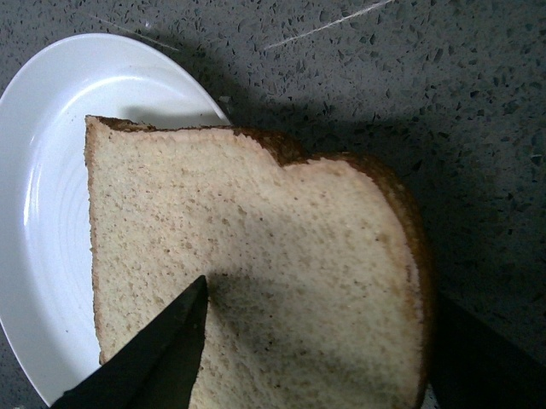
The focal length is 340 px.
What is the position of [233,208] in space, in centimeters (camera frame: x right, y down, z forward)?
(-1.1, 0.0, 9.1)

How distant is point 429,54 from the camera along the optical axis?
9.6 centimetres

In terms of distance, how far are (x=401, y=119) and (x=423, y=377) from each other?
0.069m

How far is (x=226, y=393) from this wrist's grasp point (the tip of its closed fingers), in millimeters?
41

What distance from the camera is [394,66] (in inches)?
3.94

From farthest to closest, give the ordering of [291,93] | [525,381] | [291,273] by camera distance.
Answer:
[291,93] > [291,273] > [525,381]

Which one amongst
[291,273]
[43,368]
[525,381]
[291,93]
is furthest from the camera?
[43,368]

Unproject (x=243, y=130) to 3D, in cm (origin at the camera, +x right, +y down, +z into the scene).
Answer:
(-0.8, -2.0, 8.6)

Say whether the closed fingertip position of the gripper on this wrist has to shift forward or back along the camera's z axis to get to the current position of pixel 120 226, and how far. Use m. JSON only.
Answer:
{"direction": "forward", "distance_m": 0.029}

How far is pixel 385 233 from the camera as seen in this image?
6.8 cm

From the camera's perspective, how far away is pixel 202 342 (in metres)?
0.093

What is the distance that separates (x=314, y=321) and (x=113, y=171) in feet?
0.304

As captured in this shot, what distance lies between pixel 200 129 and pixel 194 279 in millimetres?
46

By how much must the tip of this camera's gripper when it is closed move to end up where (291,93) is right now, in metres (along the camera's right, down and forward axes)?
(-0.002, -0.062, 0.016)

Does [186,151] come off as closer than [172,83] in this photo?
Yes

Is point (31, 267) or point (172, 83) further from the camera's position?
point (31, 267)

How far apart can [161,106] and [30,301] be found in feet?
0.469

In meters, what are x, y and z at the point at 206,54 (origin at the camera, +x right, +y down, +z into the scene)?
(-0.026, -0.059, 0.130)

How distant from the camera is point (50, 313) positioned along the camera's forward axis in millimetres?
191

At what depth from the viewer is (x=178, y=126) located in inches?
5.30

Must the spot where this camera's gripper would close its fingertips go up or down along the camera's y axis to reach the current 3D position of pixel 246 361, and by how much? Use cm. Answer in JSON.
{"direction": "down", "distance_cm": 2.1}

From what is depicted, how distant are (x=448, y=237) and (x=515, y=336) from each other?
32 millimetres

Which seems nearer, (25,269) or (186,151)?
(186,151)

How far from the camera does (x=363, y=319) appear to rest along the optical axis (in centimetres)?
7.4

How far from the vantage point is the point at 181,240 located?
0.352 ft

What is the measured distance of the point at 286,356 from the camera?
8.9 cm

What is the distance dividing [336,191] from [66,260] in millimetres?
170
